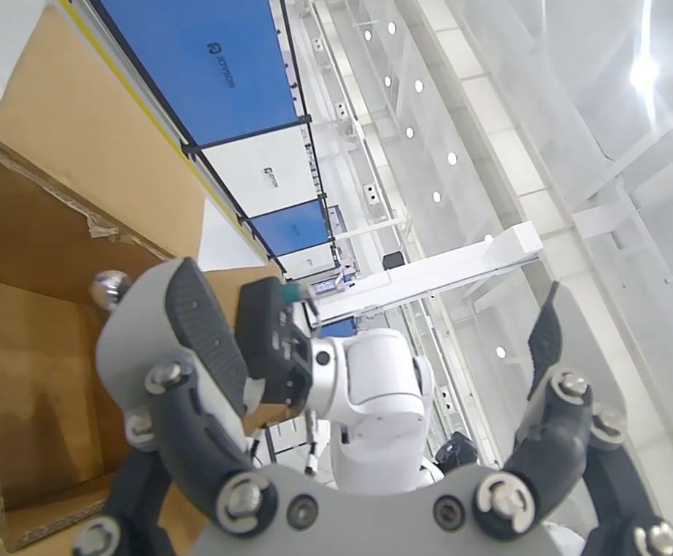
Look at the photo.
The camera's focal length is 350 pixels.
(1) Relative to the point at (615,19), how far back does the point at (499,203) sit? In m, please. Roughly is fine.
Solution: About 2.3m.
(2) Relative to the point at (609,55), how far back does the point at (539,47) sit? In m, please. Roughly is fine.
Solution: About 0.8m.
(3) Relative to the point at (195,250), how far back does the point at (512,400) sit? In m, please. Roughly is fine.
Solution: About 5.8m.
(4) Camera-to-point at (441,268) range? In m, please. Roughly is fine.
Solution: It's roughly 5.7m from the lens.
